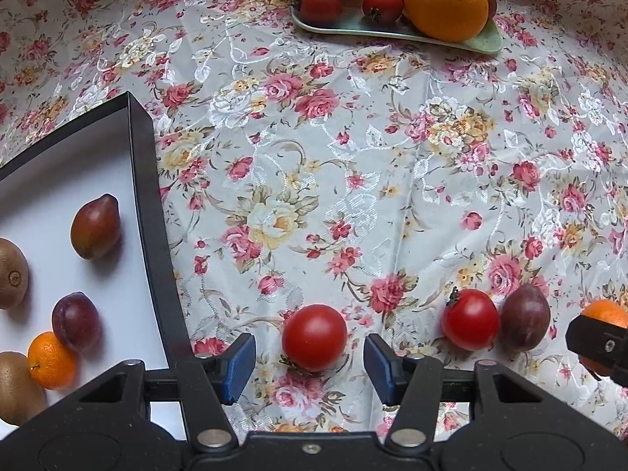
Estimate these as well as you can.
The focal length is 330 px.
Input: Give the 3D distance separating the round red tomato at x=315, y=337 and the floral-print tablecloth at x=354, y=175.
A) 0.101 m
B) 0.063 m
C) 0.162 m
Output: A
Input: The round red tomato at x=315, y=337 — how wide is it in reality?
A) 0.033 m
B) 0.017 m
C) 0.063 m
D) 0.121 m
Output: A
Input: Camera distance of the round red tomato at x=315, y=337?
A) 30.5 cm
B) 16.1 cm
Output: B
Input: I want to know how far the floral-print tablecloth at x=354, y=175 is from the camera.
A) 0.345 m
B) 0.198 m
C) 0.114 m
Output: B
